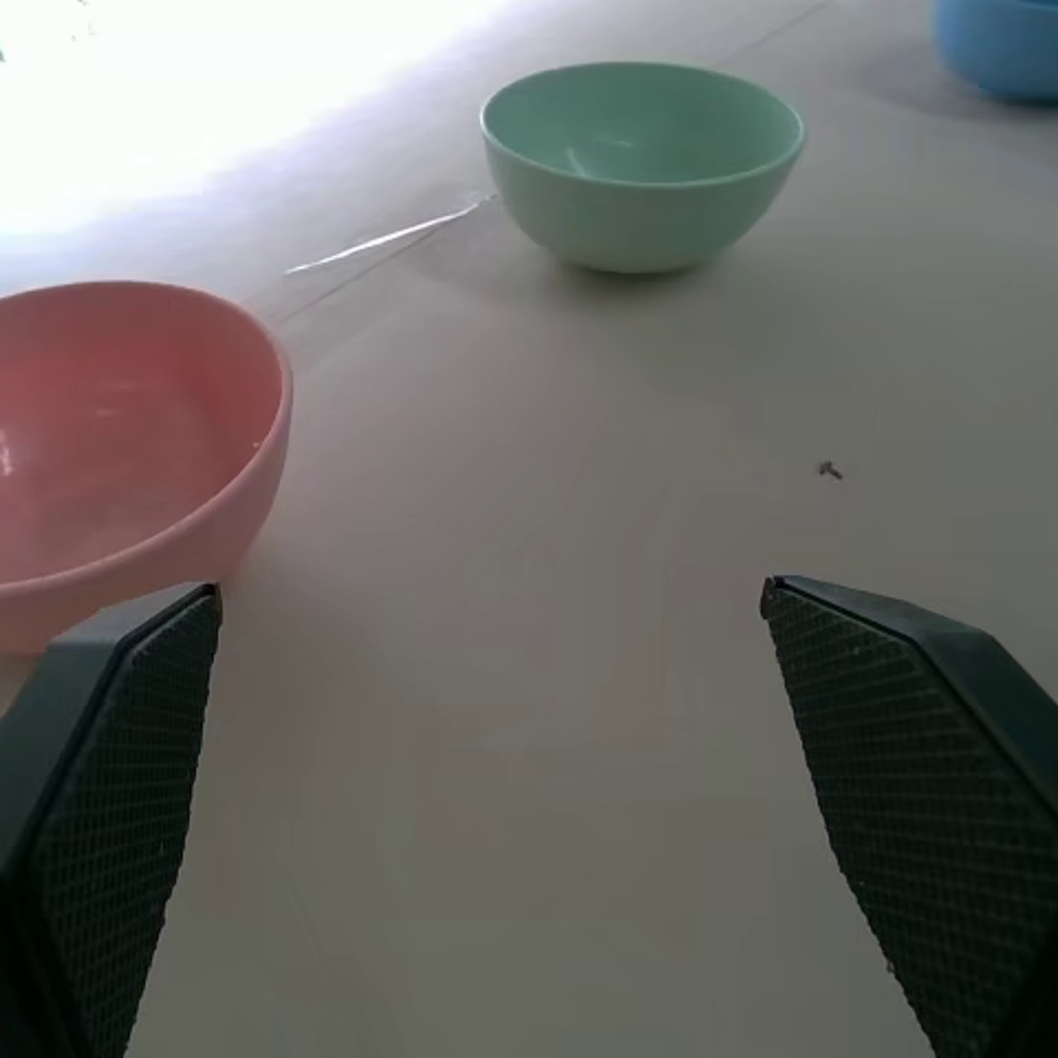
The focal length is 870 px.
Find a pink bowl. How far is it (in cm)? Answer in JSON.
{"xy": [58, 452], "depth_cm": 29.6}
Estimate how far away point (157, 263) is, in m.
0.41
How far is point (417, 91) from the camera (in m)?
0.54
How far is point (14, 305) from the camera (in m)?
0.28
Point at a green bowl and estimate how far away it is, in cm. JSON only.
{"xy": [657, 144], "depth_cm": 41.3}
